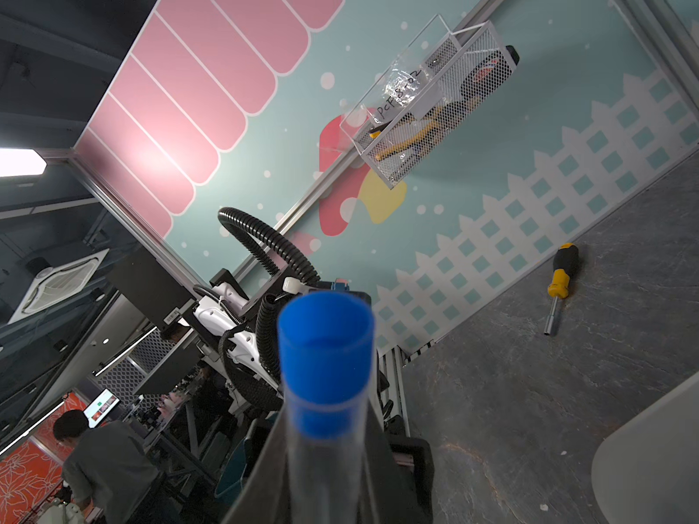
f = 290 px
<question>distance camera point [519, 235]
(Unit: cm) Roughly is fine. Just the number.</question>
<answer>69</answer>
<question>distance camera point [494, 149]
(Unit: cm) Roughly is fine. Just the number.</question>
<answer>64</answer>
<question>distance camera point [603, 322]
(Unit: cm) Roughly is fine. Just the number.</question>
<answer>45</answer>
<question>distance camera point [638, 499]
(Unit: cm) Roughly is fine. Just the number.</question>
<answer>28</answer>
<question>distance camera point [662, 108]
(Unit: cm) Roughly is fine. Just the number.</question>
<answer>60</answer>
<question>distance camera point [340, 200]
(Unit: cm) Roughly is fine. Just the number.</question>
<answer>68</answer>
